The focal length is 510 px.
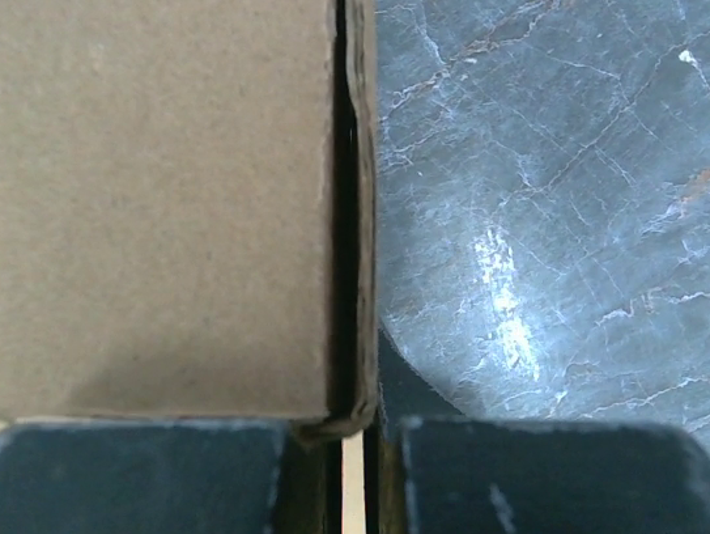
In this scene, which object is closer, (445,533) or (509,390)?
(445,533)

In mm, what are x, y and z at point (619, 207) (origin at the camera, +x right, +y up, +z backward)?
(112, 25, -213)

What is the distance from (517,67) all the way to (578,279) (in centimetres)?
9.3

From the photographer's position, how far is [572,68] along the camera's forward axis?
207 mm

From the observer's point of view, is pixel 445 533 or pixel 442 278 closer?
pixel 445 533

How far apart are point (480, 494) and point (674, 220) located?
0.223m

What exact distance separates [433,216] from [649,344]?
0.359ft

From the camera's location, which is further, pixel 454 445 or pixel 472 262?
pixel 472 262

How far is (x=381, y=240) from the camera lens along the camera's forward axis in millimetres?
226

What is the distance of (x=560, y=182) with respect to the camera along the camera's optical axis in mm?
215

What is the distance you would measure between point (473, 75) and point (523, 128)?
31 mm

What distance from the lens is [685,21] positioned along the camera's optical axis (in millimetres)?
200

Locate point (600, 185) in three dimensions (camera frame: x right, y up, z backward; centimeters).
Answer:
(10.3, 3.4, -21.3)

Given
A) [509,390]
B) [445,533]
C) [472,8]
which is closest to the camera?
[445,533]

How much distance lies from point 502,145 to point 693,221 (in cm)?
8.6

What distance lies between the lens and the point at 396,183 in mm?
223

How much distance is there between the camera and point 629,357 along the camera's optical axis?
222 millimetres

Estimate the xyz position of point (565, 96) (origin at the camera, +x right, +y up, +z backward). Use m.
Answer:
(0.087, 0.071, -0.209)

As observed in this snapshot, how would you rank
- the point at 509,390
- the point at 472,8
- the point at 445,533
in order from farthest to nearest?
the point at 509,390, the point at 472,8, the point at 445,533

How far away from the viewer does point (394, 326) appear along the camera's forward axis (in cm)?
23.2

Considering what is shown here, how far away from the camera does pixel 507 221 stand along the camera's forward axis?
0.720ft

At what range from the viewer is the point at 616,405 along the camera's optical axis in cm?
22.6
